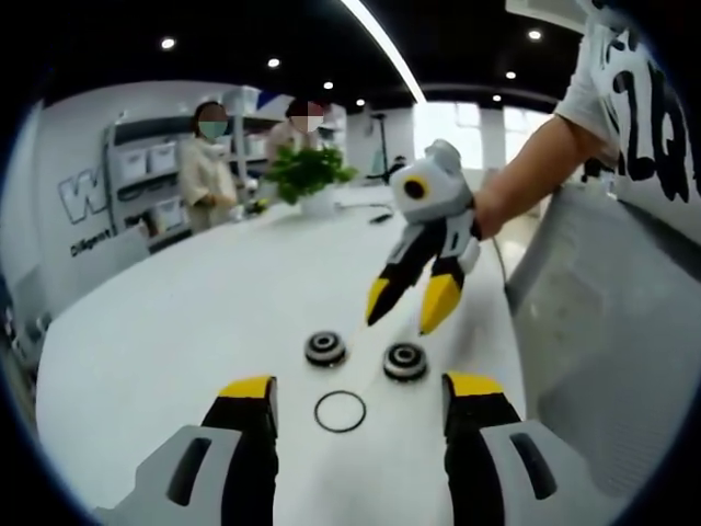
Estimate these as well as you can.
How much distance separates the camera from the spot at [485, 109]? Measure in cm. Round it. 345 centimeters
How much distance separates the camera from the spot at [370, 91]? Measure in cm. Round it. 384 centimeters
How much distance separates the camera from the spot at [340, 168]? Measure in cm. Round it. 81 centimeters
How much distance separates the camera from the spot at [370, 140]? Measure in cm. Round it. 441 centimeters
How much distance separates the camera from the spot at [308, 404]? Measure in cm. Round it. 18 centimeters
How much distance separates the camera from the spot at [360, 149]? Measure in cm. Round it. 451 centimeters
